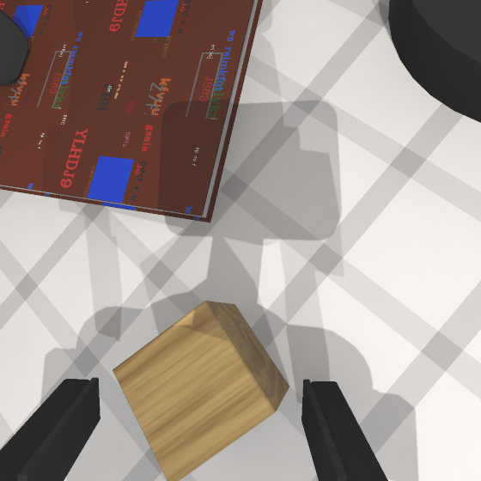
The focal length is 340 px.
What is the remaining forward travel for the fingers to reach the spot at pixel (x=93, y=167) in m? Roughly is fine. Tell me briefly. Answer: The gripper's remaining advance to be level with the spot at pixel (x=93, y=167) is 0.05 metres.
What is the remaining forward travel for the fingers to reach the book in m? Roughly is fine. Tell me briefly. Answer: The gripper's remaining advance to be level with the book is 0.05 metres.
What is the remaining forward travel for the fingers to reach the spot at pixel (x=352, y=27) in m? Roughly is fine. Tell me briefly. Answer: The gripper's remaining advance to be level with the spot at pixel (x=352, y=27) is 0.05 metres.
